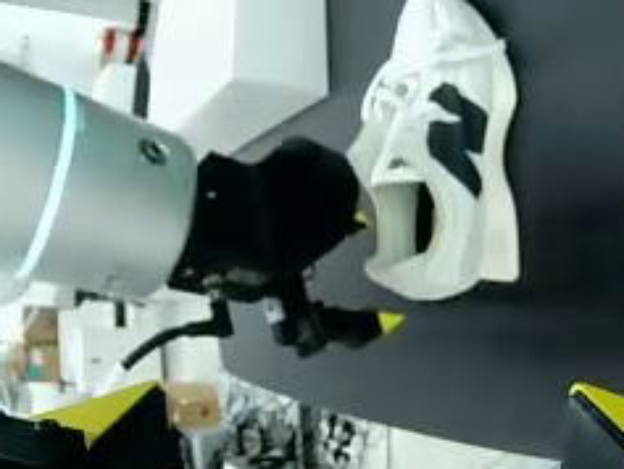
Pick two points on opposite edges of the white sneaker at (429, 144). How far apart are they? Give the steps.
Actual size ~ 13.1 cm
Opposite edges: (351, 146), (503, 143)
Apparent size = sqrt((503 - 351)**2 + (146 - 143)**2) = 152 px
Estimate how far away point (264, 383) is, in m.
0.824
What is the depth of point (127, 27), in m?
4.787
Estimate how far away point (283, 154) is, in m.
0.328
